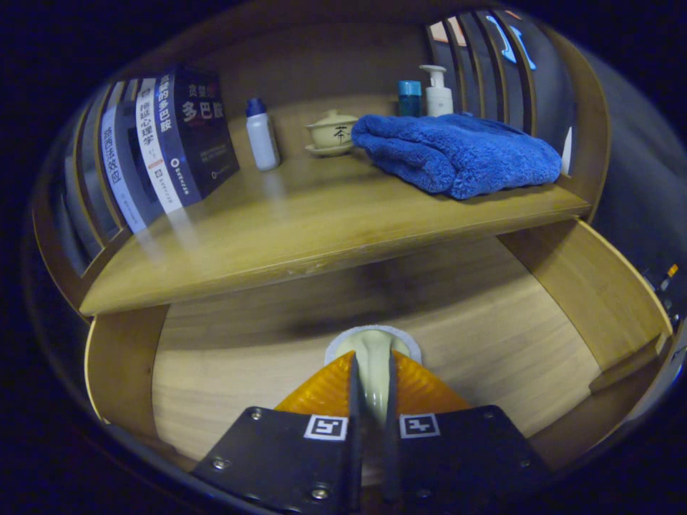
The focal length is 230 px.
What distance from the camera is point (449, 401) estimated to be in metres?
0.074

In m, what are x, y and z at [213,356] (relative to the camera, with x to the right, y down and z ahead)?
(-0.140, 0.114, 0.196)

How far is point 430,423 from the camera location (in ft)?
0.179

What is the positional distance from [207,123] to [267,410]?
38.9cm

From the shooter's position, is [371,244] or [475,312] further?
[475,312]

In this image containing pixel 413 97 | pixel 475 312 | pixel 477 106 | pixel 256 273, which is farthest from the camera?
pixel 413 97

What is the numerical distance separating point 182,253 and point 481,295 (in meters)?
0.275

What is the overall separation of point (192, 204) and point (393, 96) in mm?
390

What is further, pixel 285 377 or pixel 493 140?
pixel 285 377

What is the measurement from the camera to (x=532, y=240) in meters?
0.201

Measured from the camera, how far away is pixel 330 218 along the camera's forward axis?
14.7 centimetres

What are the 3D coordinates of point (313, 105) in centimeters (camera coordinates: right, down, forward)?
(-6.5, -30.6, 32.6)

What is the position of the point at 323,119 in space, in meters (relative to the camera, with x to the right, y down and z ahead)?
(-0.036, -0.219, 0.270)

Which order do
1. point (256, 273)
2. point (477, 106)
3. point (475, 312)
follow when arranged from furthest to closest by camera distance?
1. point (477, 106)
2. point (475, 312)
3. point (256, 273)

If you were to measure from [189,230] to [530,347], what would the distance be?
0.335 m

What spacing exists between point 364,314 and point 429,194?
0.135 m

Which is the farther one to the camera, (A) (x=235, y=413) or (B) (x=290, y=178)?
(B) (x=290, y=178)

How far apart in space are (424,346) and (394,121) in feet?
0.747

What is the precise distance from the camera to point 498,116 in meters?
0.205

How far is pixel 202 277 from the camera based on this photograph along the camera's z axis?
0.120 m

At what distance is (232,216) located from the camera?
0.185 meters

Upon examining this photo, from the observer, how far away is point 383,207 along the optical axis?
150mm

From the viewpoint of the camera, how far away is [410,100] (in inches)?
10.95
